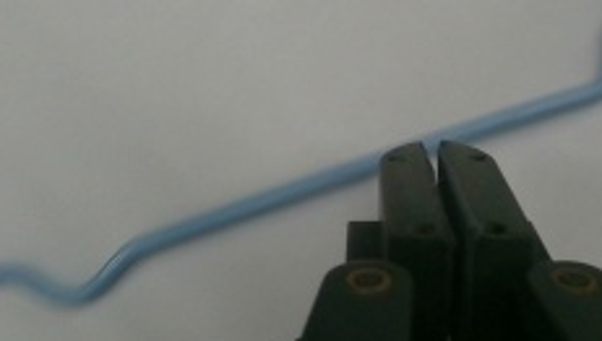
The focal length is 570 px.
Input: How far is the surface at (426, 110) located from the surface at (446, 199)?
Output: Around 2.1 in
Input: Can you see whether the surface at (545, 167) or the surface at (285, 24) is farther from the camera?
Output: The surface at (285, 24)
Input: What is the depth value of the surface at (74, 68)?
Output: Around 6.9 in
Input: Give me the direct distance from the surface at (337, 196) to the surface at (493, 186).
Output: Around 2.4 in
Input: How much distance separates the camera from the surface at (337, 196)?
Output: Around 5.7 in
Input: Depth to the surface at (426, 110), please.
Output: Around 5.6 in
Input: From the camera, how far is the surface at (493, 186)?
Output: Around 3.4 in
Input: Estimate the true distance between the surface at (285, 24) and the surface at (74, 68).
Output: Around 2.5 in
